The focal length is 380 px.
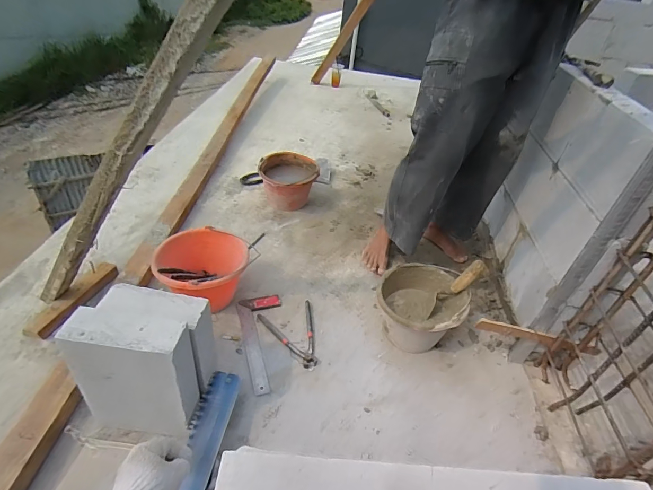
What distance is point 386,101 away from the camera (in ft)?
8.219

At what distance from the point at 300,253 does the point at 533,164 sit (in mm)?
782

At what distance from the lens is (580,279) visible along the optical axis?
84.3cm

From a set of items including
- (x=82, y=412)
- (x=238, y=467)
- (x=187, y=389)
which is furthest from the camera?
(x=82, y=412)

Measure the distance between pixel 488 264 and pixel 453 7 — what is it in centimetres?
80.9

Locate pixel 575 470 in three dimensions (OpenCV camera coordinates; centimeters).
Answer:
(53.2, 48.0, 80.4)

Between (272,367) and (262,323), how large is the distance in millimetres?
145

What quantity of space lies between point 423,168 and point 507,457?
714 millimetres

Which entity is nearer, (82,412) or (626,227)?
(626,227)

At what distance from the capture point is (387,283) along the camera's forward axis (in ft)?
3.577

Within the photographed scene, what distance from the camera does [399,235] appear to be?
118.6cm

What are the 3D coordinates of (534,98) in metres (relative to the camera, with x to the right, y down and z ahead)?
(0.547, -0.386, 0.991)

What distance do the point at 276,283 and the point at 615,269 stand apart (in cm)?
85.3

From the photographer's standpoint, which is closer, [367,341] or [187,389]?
[187,389]

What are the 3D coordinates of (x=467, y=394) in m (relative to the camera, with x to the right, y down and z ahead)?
(0.353, 0.373, 0.942)

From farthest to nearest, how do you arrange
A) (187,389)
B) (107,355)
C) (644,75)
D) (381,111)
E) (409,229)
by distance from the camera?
(381,111)
(644,75)
(409,229)
(187,389)
(107,355)

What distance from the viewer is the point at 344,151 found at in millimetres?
1896

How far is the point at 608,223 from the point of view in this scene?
76.8cm

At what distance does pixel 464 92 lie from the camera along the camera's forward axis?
0.904m

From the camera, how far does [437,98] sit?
3.073 ft

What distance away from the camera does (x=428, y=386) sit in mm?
957

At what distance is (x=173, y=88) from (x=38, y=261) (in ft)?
2.771

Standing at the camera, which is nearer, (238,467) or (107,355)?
(238,467)
